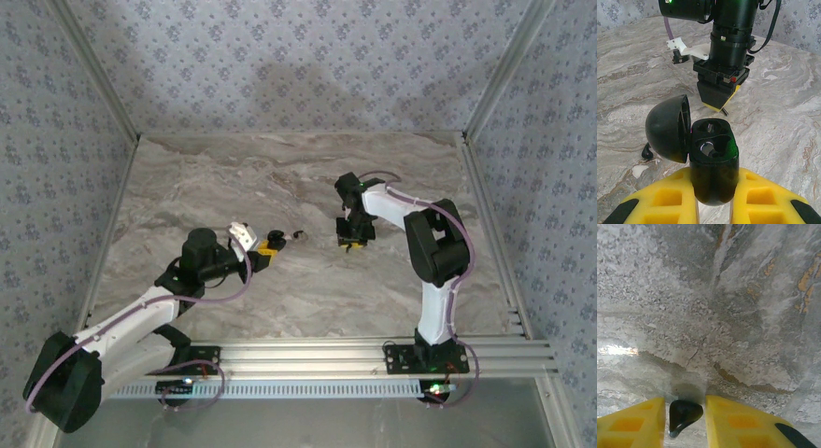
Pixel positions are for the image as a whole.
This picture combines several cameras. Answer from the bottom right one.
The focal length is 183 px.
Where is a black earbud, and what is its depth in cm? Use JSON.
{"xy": [684, 413], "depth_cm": 8.8}
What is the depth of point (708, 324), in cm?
7.4
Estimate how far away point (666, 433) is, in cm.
10.8
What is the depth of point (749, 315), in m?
0.071
